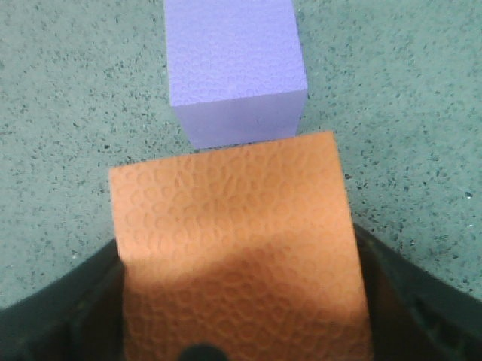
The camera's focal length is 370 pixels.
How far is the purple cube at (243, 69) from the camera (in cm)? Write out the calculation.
Real size: about 6.0 cm
Edge pixels: (169, 75), (302, 65)
Size in the image = sqrt((302 - 169)^2 + (75 - 65)^2) = 133 px
Distance from the camera = focal length * real size / size in the image = 370 * 6.0 / 133 = 16.7 cm
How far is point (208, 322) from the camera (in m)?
0.088
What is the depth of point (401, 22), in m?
0.241
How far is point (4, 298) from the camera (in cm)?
19.9
